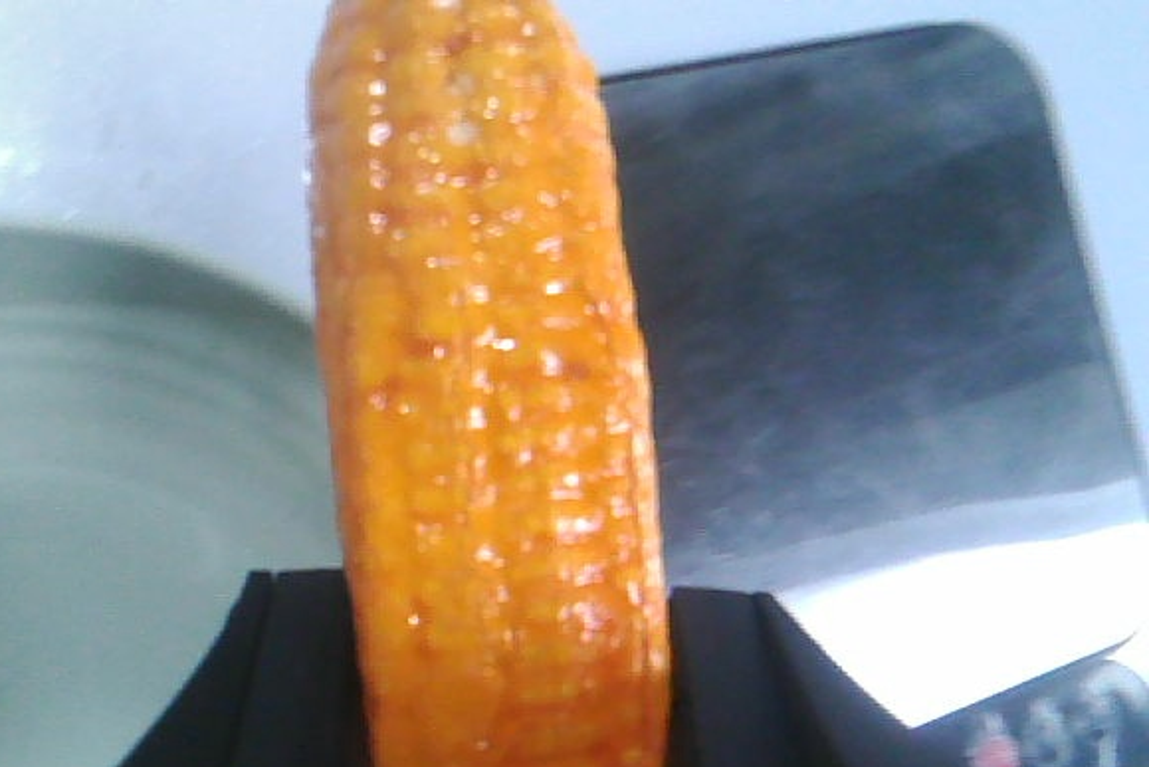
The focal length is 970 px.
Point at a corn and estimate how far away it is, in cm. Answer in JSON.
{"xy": [486, 361], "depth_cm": 8.9}
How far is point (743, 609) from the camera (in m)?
0.103
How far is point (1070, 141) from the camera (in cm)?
27.5
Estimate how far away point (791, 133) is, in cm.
20.2
